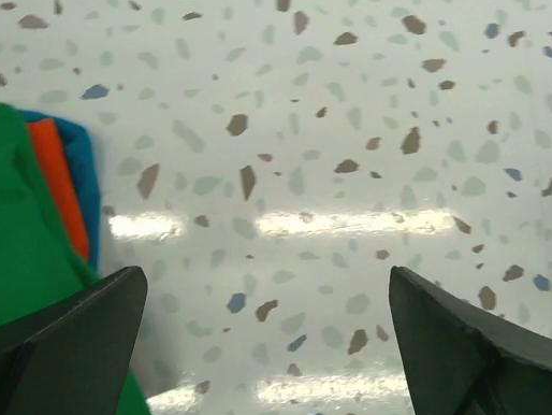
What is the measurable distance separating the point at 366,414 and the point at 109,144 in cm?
27.8

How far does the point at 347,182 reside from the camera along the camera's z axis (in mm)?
327

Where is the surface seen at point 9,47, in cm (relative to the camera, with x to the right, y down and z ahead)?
(-20.1, -12.0, 31.8)

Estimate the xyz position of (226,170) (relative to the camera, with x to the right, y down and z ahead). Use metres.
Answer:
(-0.038, -0.028, 0.320)

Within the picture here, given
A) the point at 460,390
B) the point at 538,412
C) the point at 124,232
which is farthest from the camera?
the point at 124,232

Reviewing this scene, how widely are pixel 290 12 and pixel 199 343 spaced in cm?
26.9

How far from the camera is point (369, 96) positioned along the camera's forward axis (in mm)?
338

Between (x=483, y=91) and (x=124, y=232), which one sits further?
(x=483, y=91)

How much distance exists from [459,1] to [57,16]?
0.330 metres

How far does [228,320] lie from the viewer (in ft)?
1.006

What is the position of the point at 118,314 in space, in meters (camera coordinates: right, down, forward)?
(-0.047, 0.032, 0.126)

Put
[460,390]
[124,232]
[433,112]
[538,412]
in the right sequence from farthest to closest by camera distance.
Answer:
[433,112] → [124,232] → [460,390] → [538,412]

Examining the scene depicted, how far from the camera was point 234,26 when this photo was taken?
1.100 feet

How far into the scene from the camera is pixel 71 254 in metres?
0.262

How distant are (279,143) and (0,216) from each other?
191 millimetres

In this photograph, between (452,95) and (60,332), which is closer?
(60,332)

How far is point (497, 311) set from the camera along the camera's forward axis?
325 millimetres

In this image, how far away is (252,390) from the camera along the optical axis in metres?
0.302

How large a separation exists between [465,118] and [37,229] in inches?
12.85

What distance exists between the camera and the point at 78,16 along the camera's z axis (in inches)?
12.82

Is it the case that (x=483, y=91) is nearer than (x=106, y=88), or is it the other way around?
(x=106, y=88)

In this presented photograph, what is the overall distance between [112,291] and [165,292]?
0.190 meters

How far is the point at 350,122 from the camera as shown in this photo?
0.333m
